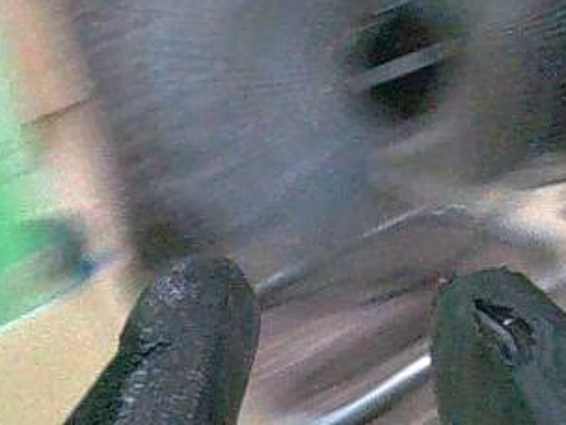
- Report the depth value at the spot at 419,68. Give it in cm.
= 61.3
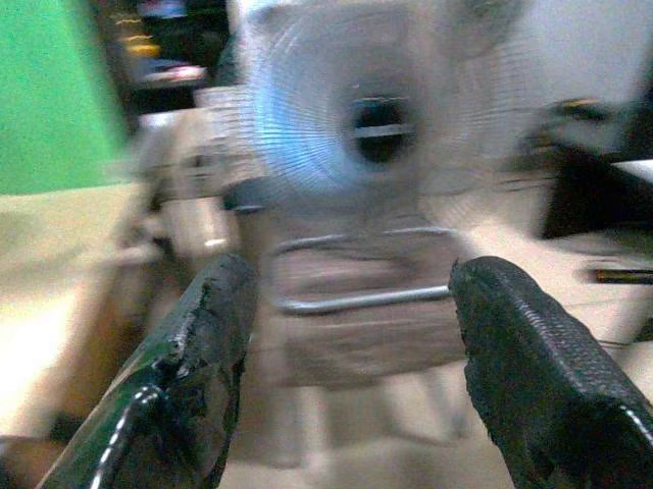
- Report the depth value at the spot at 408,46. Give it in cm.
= 55.3
